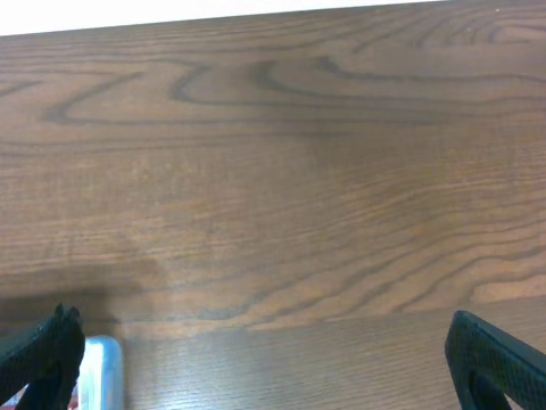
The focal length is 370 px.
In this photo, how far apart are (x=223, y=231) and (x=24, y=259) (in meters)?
0.200

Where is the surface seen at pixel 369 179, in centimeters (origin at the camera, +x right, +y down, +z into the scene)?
(10.2, -2.7, 39.3)

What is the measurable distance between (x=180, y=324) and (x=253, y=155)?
0.185m

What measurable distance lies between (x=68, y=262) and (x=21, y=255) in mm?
49

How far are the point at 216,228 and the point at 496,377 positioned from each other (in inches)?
12.41

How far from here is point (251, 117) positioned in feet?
1.323

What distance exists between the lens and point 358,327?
1.177 ft

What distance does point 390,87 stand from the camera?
1.376 ft

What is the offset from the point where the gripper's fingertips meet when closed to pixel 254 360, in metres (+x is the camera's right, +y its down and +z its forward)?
(-0.015, 0.112, 0.253)

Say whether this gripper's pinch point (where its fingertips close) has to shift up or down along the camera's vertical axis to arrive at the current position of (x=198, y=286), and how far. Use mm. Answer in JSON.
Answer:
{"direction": "down", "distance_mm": 45}

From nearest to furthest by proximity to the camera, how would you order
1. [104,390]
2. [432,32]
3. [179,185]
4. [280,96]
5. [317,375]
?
[104,390] < [317,375] < [179,185] < [280,96] < [432,32]

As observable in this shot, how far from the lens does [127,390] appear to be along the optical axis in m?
0.337

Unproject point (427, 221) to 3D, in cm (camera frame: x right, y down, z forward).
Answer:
(15.9, 1.7, 38.6)

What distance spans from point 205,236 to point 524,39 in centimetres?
43.9

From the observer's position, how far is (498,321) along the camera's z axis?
36.6 cm

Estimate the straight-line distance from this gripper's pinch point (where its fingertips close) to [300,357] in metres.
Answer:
0.279

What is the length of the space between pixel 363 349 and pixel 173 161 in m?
0.268

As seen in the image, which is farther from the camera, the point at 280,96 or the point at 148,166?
the point at 280,96

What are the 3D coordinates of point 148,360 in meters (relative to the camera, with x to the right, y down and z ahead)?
(-0.117, 0.146, 0.344)

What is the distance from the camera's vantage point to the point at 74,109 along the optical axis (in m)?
0.396

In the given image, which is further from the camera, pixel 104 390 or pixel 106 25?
pixel 106 25

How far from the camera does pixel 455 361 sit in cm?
9.3

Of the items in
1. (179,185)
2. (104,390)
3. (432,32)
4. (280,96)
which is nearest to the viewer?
(104,390)

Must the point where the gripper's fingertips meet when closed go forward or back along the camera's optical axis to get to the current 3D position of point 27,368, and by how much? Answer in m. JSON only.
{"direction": "back", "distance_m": 0.021}

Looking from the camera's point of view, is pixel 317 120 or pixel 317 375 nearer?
pixel 317 375

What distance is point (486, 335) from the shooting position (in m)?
0.081

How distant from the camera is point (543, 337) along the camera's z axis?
14.35 inches
